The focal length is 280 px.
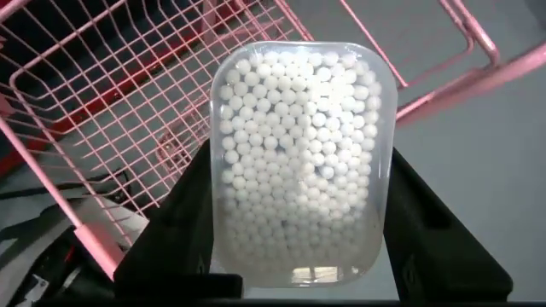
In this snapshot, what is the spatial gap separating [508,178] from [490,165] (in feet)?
0.290

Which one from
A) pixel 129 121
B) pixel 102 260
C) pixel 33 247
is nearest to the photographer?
pixel 102 260

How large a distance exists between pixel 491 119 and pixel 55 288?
1579mm

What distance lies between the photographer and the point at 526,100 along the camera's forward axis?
44.29 inches

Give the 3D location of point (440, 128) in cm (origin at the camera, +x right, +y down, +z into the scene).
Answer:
(67.4, -11.0, 108.6)

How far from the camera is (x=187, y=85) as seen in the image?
1.016 m

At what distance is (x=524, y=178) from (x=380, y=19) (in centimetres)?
84.7

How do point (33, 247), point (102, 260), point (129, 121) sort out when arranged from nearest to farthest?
point (102, 260)
point (33, 247)
point (129, 121)

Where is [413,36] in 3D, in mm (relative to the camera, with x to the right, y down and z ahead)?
(579, -478, 1106)

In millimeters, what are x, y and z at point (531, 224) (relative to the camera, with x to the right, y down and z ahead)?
(1036, 264, 1094)

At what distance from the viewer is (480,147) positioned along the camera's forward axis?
1096 millimetres

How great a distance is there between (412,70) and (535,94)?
0.523 meters

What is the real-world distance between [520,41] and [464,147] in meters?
0.516

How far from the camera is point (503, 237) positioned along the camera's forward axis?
42.55 inches

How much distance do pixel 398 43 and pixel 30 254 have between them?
1.372 meters

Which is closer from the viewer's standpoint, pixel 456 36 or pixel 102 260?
pixel 102 260

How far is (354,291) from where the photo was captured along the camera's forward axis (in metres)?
1.015

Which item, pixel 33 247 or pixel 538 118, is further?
pixel 538 118

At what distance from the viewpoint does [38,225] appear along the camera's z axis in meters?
0.748

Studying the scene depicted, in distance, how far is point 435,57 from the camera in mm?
1116

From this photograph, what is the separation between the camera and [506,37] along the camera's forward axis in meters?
1.134

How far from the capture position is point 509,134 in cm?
111.0

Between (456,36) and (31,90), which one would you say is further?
(456,36)
